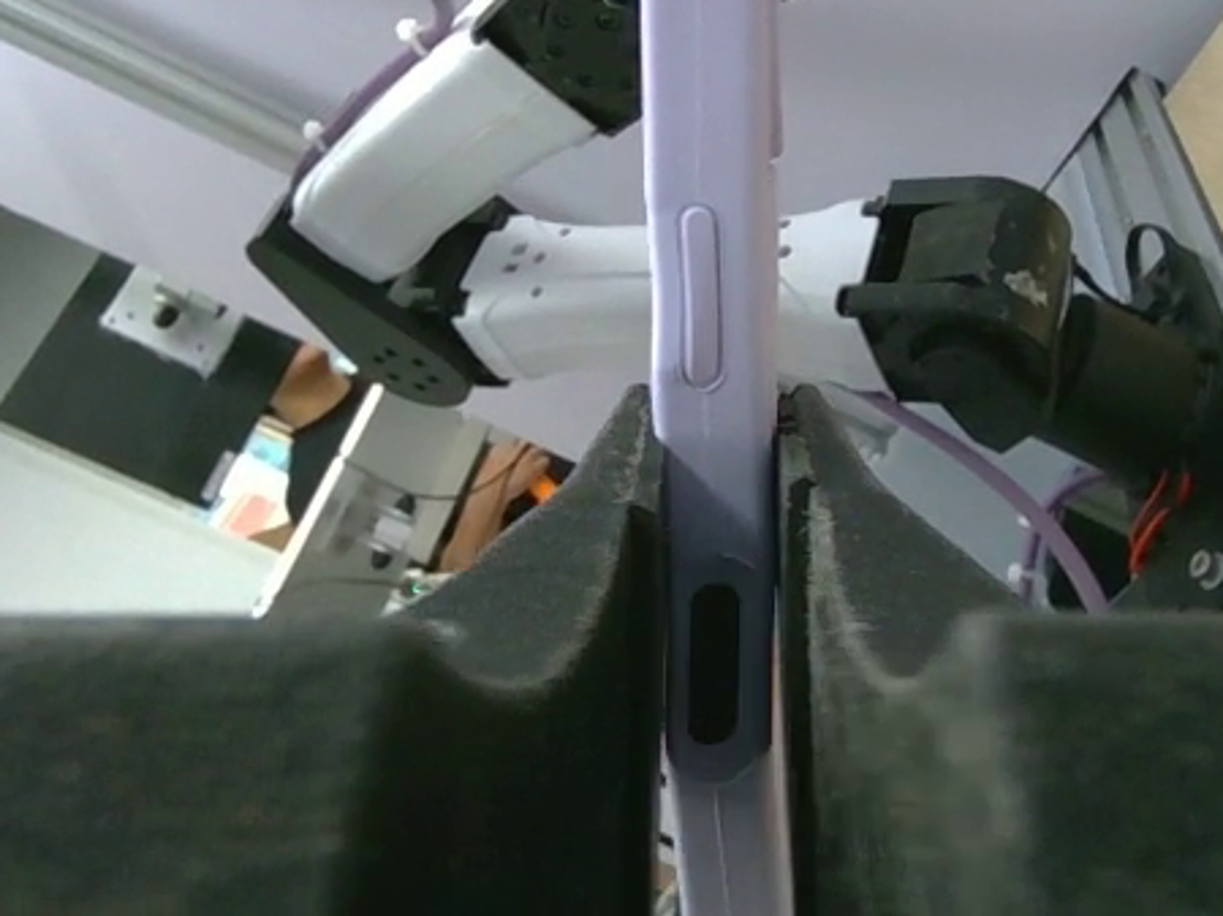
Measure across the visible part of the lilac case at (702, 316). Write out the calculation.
True span ~ 1.2 cm
Edges: (654, 318), (776, 315)
Span in the image = sqrt((776 - 654)**2 + (318 - 315)**2) = 122 px
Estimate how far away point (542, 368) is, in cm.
53.2
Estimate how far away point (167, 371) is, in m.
1.19
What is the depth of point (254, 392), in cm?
121.4
